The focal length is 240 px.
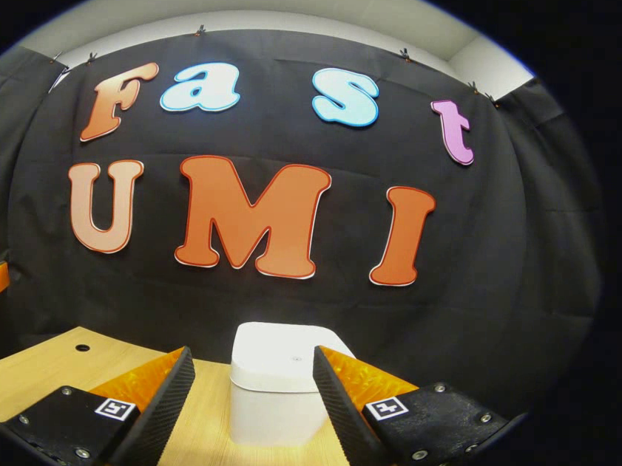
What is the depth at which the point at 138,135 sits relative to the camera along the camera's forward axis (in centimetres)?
45.3

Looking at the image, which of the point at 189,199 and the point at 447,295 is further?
the point at 447,295

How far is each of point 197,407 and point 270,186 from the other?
611 mm

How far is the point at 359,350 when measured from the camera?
2.091 ft

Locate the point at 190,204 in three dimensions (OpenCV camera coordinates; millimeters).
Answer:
(-278, -80, 498)

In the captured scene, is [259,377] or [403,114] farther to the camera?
[403,114]

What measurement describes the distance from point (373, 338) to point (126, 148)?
37.07 inches

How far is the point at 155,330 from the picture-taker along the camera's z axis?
522mm

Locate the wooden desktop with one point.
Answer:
[43,368]

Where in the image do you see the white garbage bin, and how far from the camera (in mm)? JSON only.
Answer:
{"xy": [274, 391], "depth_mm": 260}

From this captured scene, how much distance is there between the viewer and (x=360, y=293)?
0.610 meters

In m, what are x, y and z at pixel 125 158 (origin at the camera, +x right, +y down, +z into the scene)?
(-0.466, -0.242, 0.451)

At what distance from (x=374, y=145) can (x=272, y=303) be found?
0.535m

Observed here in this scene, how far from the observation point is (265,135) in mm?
523

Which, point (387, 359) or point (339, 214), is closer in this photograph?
point (339, 214)

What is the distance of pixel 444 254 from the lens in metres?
0.643

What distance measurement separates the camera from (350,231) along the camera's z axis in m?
0.584

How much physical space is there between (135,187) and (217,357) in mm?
595

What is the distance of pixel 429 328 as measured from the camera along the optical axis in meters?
0.659
